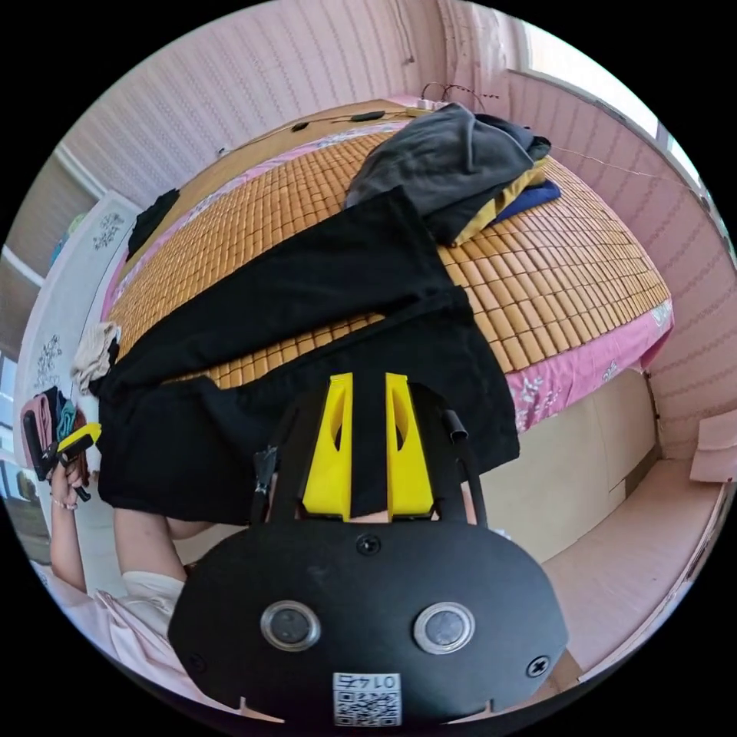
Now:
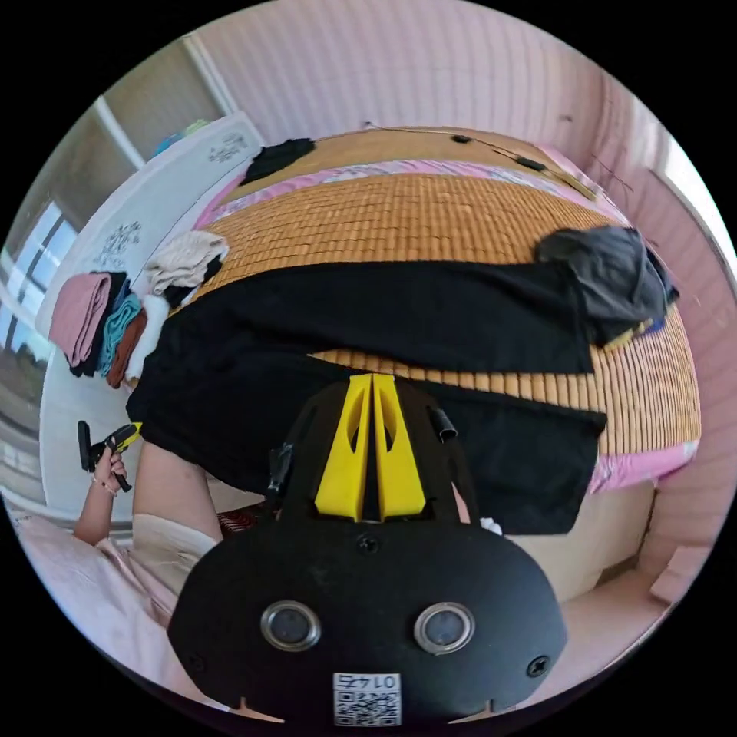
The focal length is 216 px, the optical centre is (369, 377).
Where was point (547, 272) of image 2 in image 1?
[350, 203]
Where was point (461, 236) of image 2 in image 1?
[271, 221]
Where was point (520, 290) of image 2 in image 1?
[317, 239]
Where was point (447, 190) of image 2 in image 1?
[271, 181]
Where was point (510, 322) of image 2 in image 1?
[310, 278]
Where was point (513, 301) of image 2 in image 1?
[314, 254]
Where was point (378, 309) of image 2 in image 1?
[200, 331]
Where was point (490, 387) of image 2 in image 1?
[297, 357]
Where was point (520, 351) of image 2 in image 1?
[324, 302]
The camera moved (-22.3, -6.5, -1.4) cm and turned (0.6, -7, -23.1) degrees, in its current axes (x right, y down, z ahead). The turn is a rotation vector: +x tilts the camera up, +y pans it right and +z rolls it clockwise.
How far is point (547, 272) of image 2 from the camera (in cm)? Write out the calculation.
In image 1: (350, 203)
Lens distortion: too large to triangulate
Depth by eye: about 30.0 cm
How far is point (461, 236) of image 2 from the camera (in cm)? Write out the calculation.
In image 1: (271, 221)
Lens distortion: too large to triangulate
Depth by eye: about 40.0 cm
